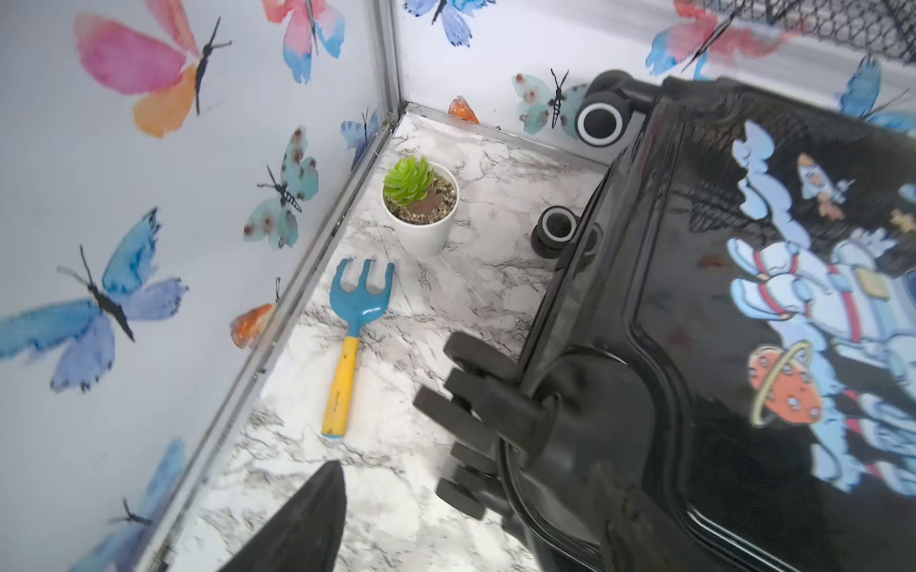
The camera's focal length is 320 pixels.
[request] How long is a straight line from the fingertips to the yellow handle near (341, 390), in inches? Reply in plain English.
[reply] Straight-line range from the fingertips to the yellow handle near (341, 390): 11.5 in.
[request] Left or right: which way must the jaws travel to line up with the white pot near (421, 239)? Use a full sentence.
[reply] Compared with the jaws, the white pot near (421, 239) is off to the left.
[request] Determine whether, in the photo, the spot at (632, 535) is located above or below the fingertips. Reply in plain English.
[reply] In the photo, the spot at (632, 535) is below the fingertips.
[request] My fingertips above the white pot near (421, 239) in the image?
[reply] No.
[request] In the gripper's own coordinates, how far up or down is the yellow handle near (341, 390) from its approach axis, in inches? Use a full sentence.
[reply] In the gripper frame, the vertical correction needed to align with the yellow handle near (341, 390) is 6.4 in down.
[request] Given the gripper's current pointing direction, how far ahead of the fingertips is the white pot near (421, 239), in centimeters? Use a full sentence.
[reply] In the gripper's forward direction, the gap from the tips to the white pot near (421, 239) measures 31.8 cm.
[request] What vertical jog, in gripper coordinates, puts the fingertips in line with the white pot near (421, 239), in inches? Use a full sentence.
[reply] The up/down move of the end effector in its own frame that lines it up with the white pot near (421, 239) is 1.5 in down.
